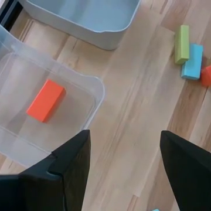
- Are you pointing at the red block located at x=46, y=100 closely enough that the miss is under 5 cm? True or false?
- False.
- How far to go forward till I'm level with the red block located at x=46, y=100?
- 17.3 cm.
